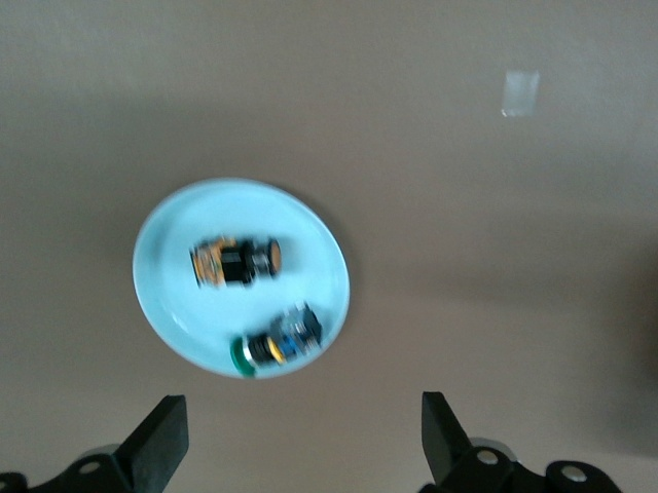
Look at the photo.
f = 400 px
The gap from the gripper tips to the blue plate at (195, 318) is around 9.3 in.
